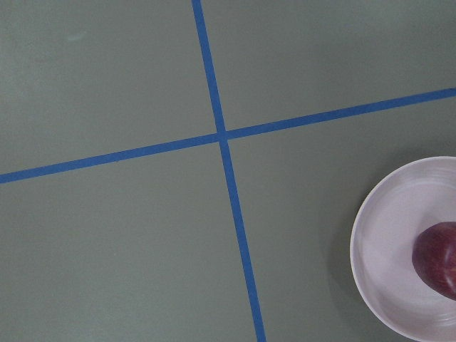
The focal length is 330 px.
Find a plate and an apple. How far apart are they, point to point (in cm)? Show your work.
Plate: at (385, 249), depth: about 37.0 cm
Apple: at (438, 258), depth: about 31.6 cm
Difference across the image: about 2.7 cm
Depth difference = 37.0 - 31.6 = 5.4 cm
Distance = sqrt(difference across the image^2 + depth difference^2) = sqrt(2.7^2 + 5.4^2) = 6.0 cm
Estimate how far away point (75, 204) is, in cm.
37.9
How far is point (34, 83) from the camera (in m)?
0.38
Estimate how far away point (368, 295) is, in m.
0.36
